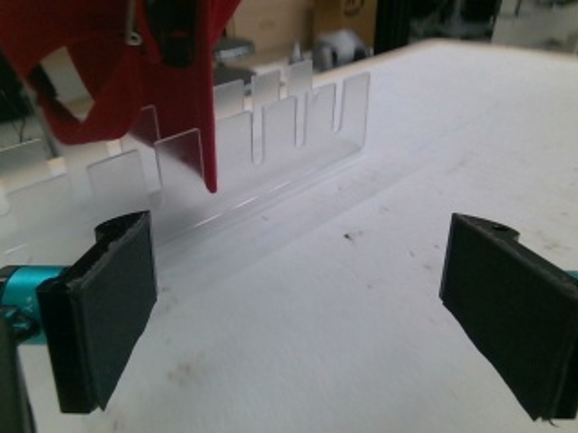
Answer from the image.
camera depth of the rack at x=266, y=136 ... 269 mm.
Euclidean distance the spot at x=194, y=206 to the spot at x=528, y=237 ... 208 mm.
